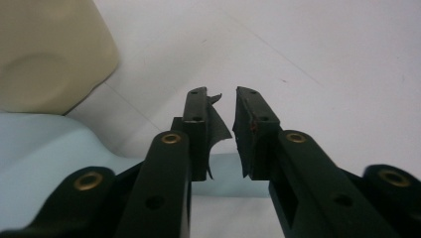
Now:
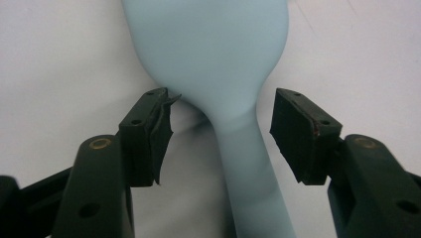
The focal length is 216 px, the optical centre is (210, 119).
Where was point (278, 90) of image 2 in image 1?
on the gripper
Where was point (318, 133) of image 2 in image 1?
on the gripper
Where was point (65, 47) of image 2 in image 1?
out of view
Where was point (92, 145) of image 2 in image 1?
on the gripper
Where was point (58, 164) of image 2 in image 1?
out of view
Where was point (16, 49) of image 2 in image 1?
out of view
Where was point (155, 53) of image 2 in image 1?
out of view
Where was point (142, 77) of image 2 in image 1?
out of view
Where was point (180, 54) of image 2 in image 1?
out of view
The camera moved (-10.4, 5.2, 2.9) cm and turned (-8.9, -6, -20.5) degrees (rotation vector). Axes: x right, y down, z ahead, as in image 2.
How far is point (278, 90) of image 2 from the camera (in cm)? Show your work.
Match in image 1: it moves with the camera, so can't triangulate
Depth ≈ 10.0 cm
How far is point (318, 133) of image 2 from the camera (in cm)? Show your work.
Match in image 1: it moves with the camera, so can't triangulate
Depth ≈ 7.4 cm
